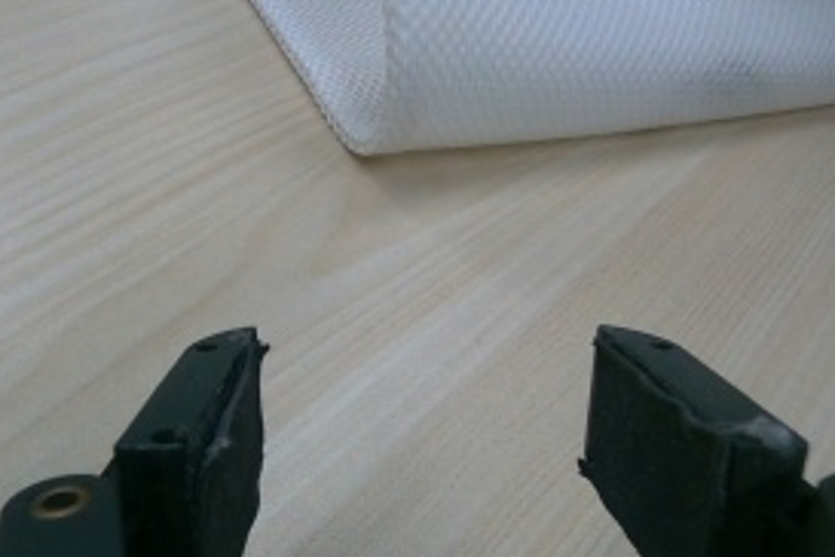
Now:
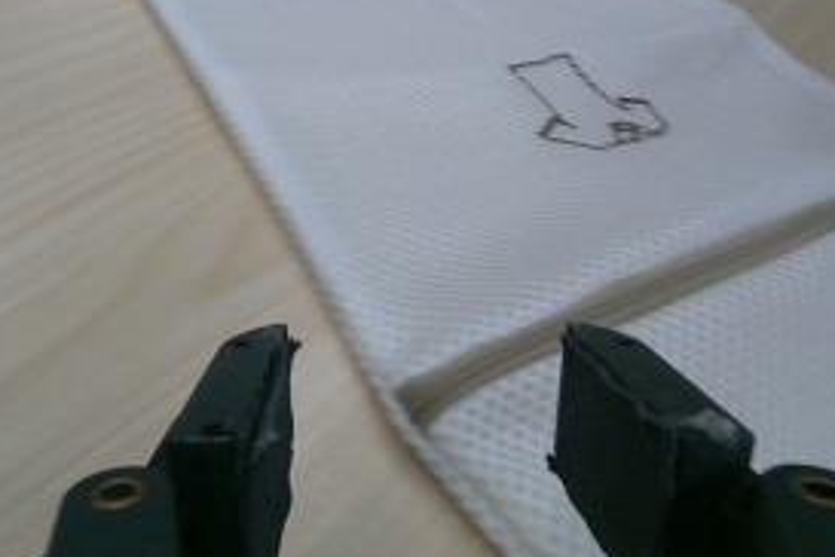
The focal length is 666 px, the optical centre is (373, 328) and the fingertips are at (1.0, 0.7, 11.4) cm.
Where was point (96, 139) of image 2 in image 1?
[205, 124]
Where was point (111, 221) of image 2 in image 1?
[223, 203]
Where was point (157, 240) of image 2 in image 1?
[267, 220]
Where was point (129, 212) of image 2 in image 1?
[240, 194]
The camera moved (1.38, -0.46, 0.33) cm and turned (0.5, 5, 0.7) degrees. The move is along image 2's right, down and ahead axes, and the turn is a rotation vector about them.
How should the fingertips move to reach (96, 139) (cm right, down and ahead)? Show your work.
Match in image 1: (205, 124)
Lens distortion: small
With the camera's turn undone = (205, 124) rotated by (-0.5, -5, -0.7) degrees = (140, 127)
Parallax in x = 140 − 96 = 44 px
Pixels from centre = 140 − 373 = -233 px
Depth = (focal length × move right − pixels from centre × move ahead) ÷ parallax = (666 × 1.38 − (-233) × 0.33) ÷ 44 = (919.08 − (-76.89)) ÷ 44 = 995.97 ÷ 44 = 22.6 cm
Right of the camera = (x − centre x) × depth ÷ focal length = (96 − 373) × 22.6 ÷ 666 = -9.4 cm
Down from the camera = (y − centre y) × depth ÷ focal length = (139 − 328) × 22.6 ÷ 666 = -6.4 cm
From the fingertips = (right, down, depth) − fingertips = (-9.4, -6.4, 22.6) − (1.0, 0.7, 11.4) = (-10.4, -7.1, 11.2) cm
Would closing now pinch that exact spot? no
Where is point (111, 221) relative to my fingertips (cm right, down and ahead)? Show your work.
Match in image 1: (223, 203)
Lens distortion: small
With the camera's turn undone = (223, 203) rotated by (-0.5, -5, -0.7) degrees = (159, 208)
Parallax in x = 159 − 111 = 48 px
Pixels from centre = 159 − 373 = -214 px
Depth = (focal length × move right − pixels from centre × move ahead) ÷ parallax = (666 × 1.38 − (-214) × 0.33) ÷ 48 = (919.08 − (-70.62)) ÷ 48 = 989.7 ÷ 48 = 20.6 cm
Right of the camera = (x − centre x) × depth ÷ focal length = (111 − 373) × 20.6 ÷ 666 = -8.1 cm
Down from the camera = (y − centre y) × depth ÷ focal length = (221 − 328) × 20.6 ÷ 666 = -3.3 cm
From the fingertips = (right, down, depth) − fingertips = (-8.1, -3.3, 20.6) − (1.0, 0.7, 11.4) = (-9.1, -4.0, 9.2) cm
Would closing now pinch that exact spot? no
